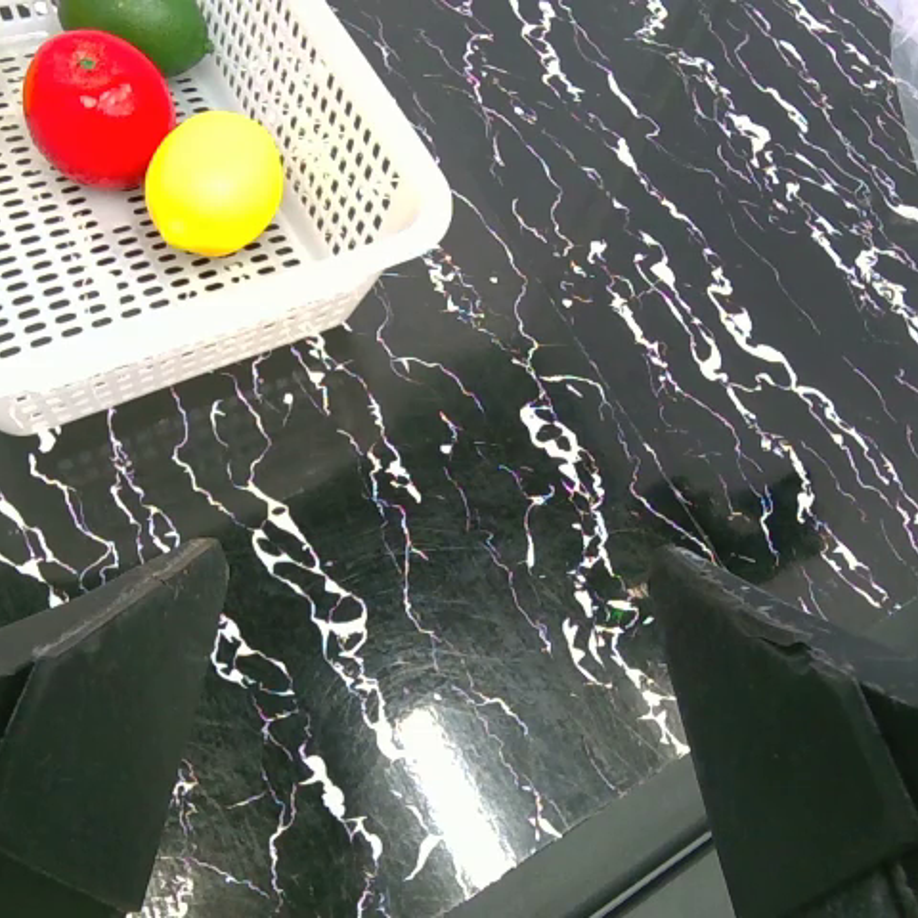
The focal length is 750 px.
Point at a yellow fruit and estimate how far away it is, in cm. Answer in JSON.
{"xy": [217, 171], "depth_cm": 37.9}
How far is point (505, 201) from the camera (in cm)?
50.2
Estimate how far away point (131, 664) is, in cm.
10.7
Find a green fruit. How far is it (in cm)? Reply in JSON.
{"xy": [165, 29], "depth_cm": 43.6}
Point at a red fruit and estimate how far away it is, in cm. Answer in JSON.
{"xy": [96, 100], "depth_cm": 38.4}
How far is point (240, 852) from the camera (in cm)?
31.2
